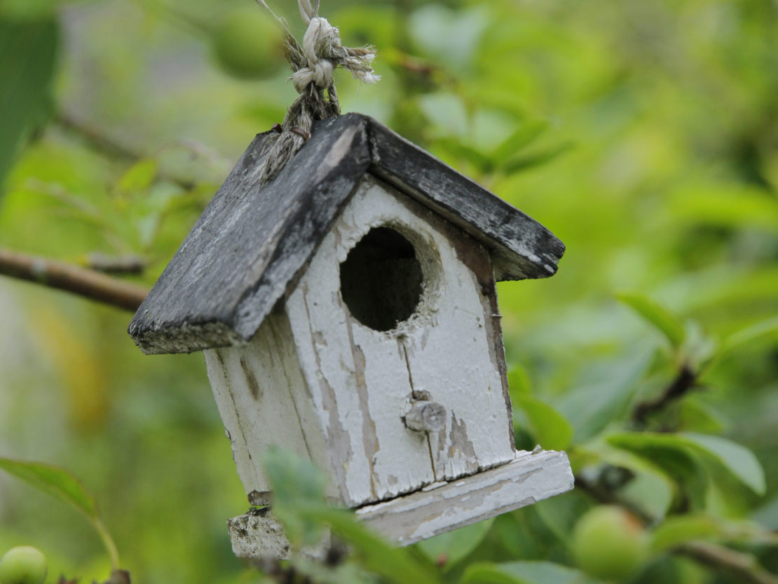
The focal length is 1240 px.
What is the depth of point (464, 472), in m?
0.342
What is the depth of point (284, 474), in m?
0.267
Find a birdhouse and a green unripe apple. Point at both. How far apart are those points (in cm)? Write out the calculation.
Birdhouse: at (359, 331), depth: about 33.1 cm
Green unripe apple: at (247, 43), depth: about 39.8 cm
Difference in the image plane: about 9.8 cm
Depth difference = 39.8 - 33.1 = 6.7 cm
Distance = sqrt(difference in the image plane^2 + depth difference^2) = sqrt(9.8^2 + 6.7^2) = 11.9 cm
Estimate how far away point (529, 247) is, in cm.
34.6
